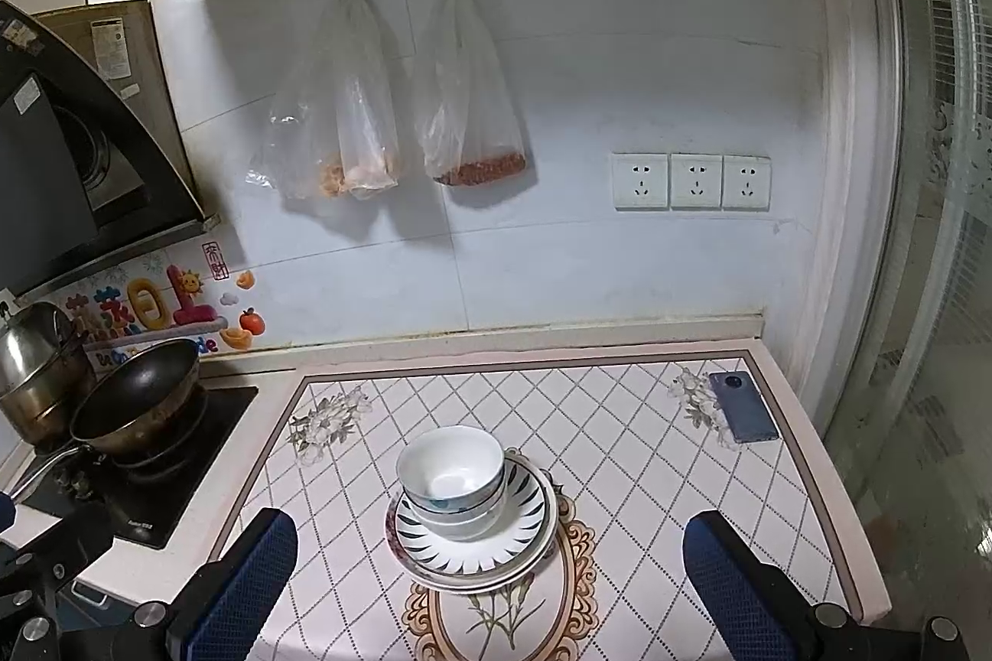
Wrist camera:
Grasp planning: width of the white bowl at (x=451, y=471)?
approximately 114 mm
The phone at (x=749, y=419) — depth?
approximately 620 mm
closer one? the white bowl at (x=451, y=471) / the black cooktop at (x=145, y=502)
the white bowl
